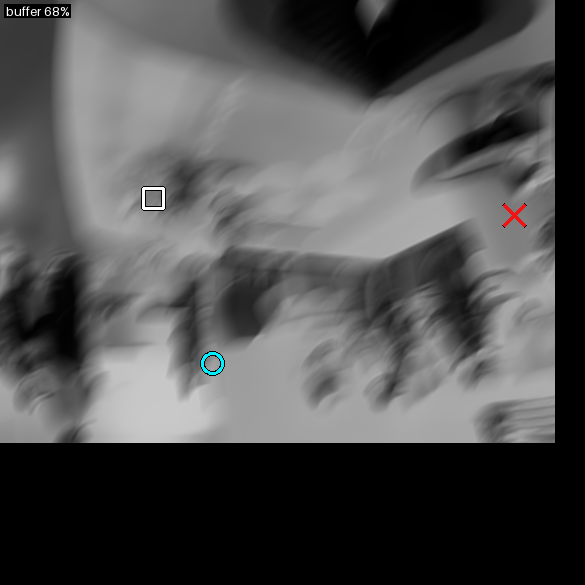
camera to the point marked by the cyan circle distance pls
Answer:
79.2 inches
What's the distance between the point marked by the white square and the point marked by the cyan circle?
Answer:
83.3 inches
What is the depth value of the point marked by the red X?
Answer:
5.8 inches
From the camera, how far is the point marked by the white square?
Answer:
11.0 inches
